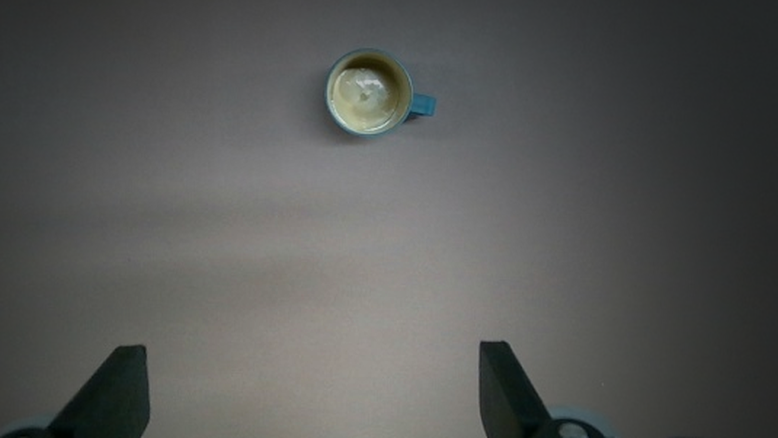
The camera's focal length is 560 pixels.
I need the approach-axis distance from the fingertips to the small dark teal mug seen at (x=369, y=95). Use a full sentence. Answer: The axial distance from the jaws to the small dark teal mug seen at (x=369, y=95) is 44 cm.
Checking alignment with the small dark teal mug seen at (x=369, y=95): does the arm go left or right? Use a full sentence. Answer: The small dark teal mug seen at (x=369, y=95) is positioned to the gripper's right.
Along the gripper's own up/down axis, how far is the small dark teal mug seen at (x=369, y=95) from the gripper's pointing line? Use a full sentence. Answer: On the wrist cam picture, the small dark teal mug seen at (x=369, y=95) is away from where the fingers aim, vertically, by 6 cm up.
